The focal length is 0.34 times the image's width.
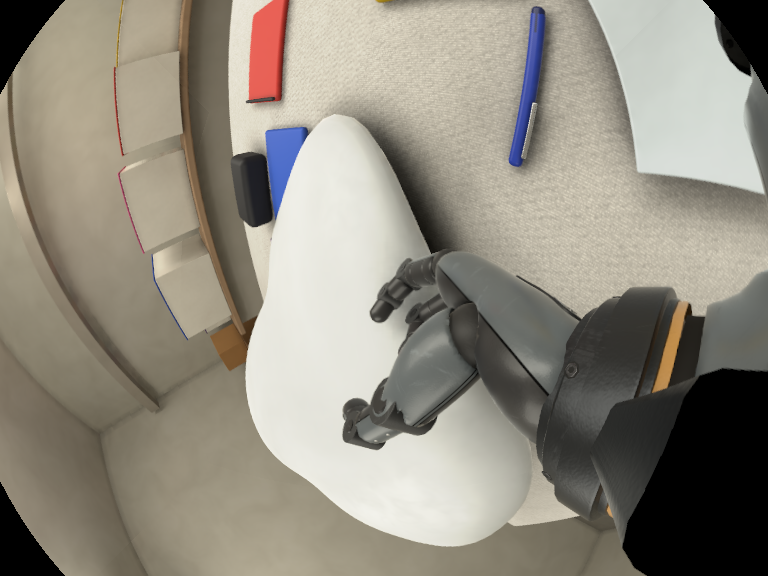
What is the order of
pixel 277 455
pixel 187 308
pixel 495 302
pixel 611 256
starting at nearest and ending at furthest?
pixel 495 302, pixel 611 256, pixel 277 455, pixel 187 308

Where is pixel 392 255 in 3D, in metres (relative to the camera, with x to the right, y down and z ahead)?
(0.007, -0.027, 0.218)

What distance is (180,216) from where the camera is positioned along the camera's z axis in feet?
2.890

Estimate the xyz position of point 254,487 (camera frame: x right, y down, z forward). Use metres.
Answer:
(-1.002, 1.544, 1.408)

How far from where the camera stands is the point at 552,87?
0.131 metres

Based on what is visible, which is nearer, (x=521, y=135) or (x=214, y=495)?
(x=521, y=135)

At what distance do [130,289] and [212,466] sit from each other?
1552 mm

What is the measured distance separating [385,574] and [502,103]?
2.296 m

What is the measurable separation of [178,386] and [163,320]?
0.839m

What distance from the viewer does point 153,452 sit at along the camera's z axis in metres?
1.336

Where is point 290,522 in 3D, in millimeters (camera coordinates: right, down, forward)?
(-680, 1706, 1247)

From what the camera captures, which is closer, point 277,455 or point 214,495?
point 277,455

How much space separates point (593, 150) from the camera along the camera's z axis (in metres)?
0.135

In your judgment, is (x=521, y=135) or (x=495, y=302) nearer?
(x=495, y=302)

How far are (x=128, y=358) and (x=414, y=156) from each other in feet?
8.676

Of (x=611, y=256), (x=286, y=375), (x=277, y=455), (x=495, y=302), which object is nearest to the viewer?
(x=495, y=302)

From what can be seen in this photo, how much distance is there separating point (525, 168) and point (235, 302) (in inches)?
63.24

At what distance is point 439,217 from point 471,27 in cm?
21.0

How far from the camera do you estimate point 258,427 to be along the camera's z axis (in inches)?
20.20

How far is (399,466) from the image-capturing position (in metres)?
0.224

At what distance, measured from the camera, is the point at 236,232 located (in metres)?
1.207

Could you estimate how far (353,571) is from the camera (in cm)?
100.0

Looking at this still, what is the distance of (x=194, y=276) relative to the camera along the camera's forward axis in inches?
40.69
